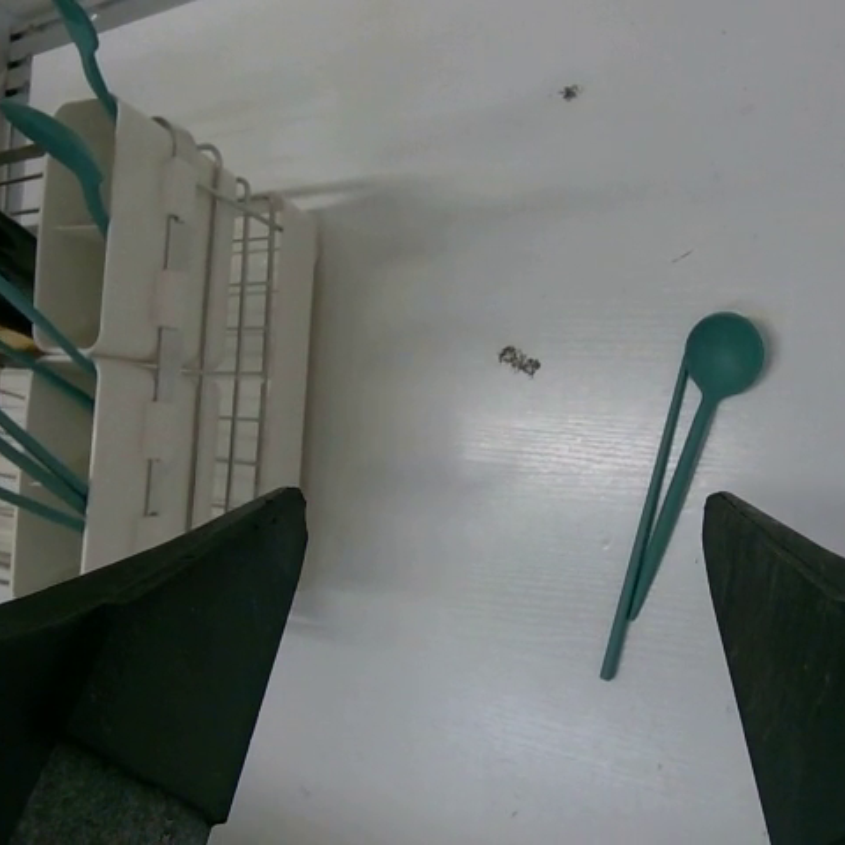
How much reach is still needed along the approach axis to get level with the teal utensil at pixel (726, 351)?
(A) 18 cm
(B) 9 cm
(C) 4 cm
(A)
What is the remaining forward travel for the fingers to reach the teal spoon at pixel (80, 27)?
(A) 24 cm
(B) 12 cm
(A)
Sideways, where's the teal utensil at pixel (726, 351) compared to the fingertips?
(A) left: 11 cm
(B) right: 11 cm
(B)
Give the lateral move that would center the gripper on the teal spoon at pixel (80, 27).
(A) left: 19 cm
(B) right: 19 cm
(A)
